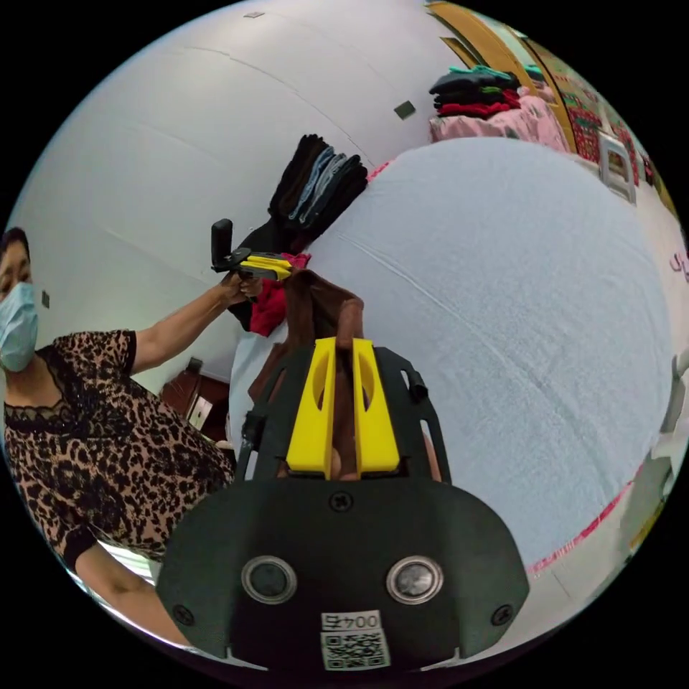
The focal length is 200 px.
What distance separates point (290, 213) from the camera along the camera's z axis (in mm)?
669
